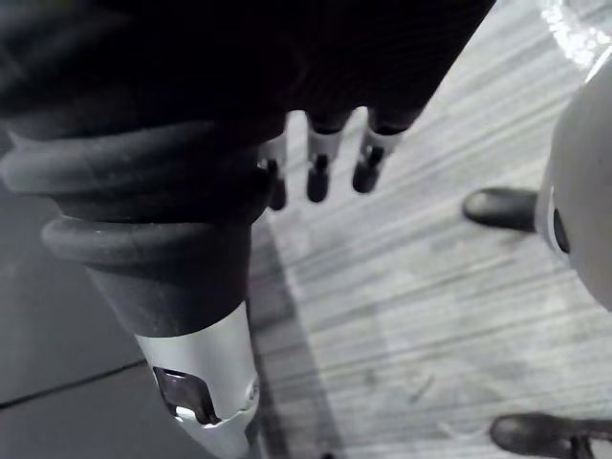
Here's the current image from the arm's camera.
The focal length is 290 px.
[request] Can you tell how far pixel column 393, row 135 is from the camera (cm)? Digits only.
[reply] 12.7
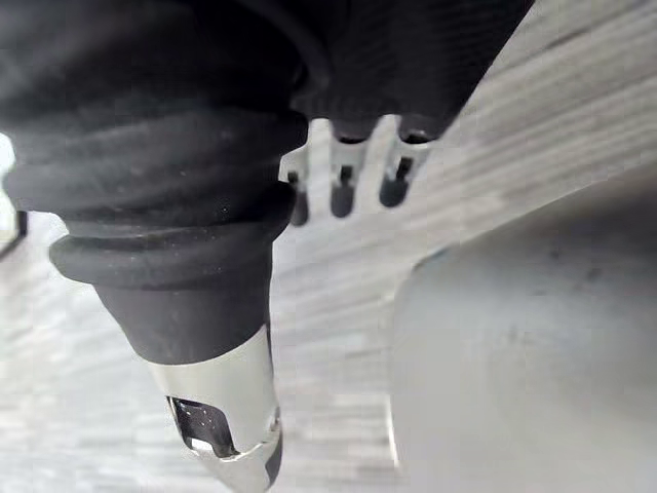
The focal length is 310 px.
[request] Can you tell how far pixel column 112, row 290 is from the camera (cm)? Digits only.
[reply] 6.4
